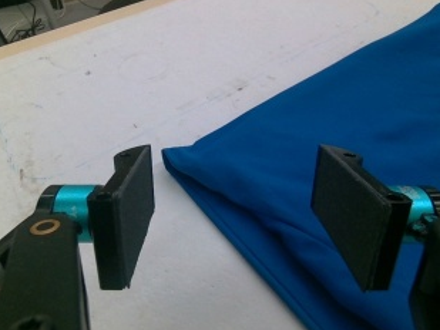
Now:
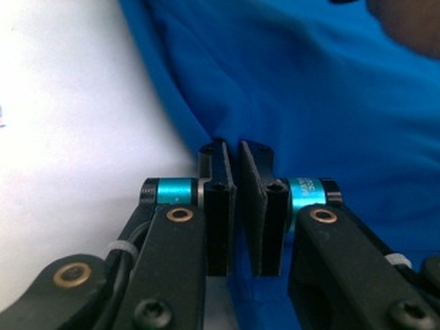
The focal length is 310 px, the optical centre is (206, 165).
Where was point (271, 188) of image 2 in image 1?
on the gripper
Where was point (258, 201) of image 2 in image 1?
on the gripper
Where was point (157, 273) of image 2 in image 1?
on the gripper
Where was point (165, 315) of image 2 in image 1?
on the gripper
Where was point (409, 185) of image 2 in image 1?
out of view
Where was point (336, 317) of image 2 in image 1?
on the gripper
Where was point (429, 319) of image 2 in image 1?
on the gripper
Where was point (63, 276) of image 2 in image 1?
on the gripper
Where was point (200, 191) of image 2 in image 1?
on the gripper
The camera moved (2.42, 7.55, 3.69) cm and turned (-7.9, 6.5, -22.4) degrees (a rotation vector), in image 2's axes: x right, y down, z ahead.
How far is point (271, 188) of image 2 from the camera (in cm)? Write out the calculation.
Same point in image 1: it moves with the camera, so can't triangulate
Estimated depth ≈ 8.1 cm
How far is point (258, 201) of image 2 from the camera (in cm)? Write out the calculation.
Same point in image 1: it moves with the camera, so can't triangulate
Estimated depth ≈ 8.2 cm
